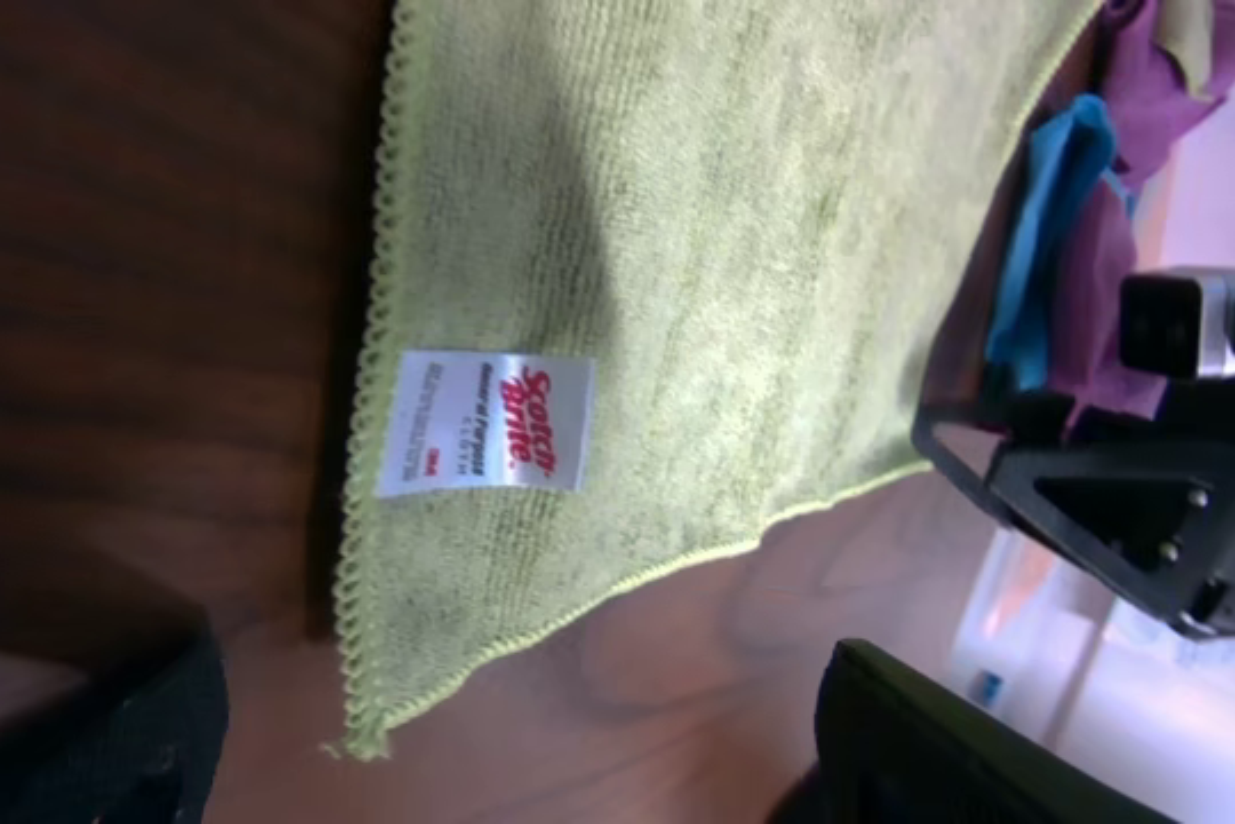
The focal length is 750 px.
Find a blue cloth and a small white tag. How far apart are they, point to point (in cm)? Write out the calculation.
Blue cloth: at (1073, 140), depth ≈ 39.2 cm
Small white tag: at (490, 410), depth ≈ 11.4 cm
Offset across the image ≈ 33.5 cm
Depth offset = 39.2 − 11.4 = 27.8 cm
Straight-line distance = √(offset across the image² + depth offset²) = √(33.5² + 27.8²) = 43.5 cm
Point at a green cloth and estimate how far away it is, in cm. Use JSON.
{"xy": [687, 175], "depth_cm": 13.9}
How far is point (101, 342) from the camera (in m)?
0.075
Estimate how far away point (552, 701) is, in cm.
17.1
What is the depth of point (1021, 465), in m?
0.276
